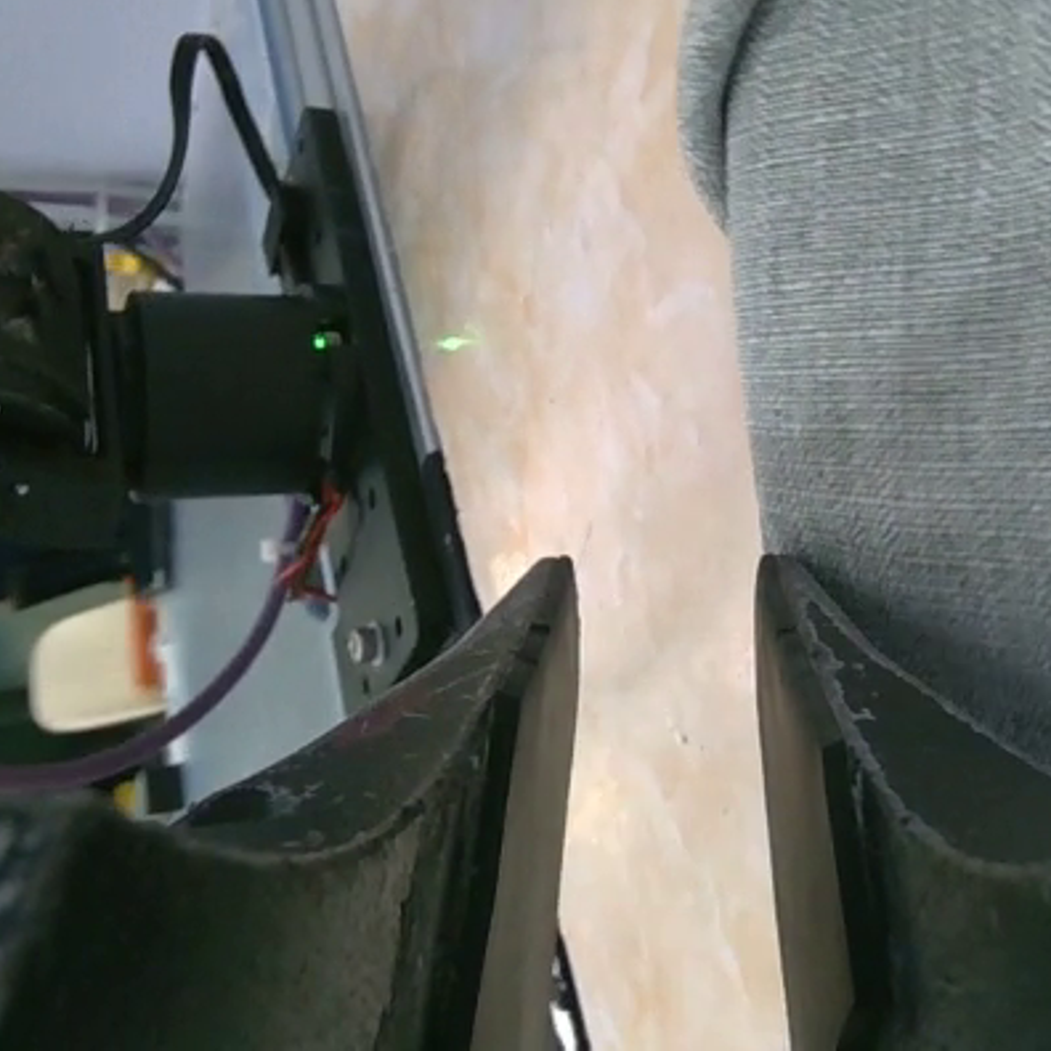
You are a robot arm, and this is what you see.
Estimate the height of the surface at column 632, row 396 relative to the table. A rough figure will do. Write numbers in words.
Zero centimetres
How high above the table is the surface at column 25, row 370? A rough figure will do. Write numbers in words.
Ten centimetres
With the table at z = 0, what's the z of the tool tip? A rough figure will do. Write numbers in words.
Three centimetres
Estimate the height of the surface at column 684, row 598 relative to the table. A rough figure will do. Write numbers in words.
Zero centimetres
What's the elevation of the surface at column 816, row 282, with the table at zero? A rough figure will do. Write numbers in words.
Two centimetres
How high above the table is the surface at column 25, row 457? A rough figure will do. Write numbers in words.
Ten centimetres
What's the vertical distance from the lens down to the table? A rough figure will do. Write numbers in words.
Ten centimetres
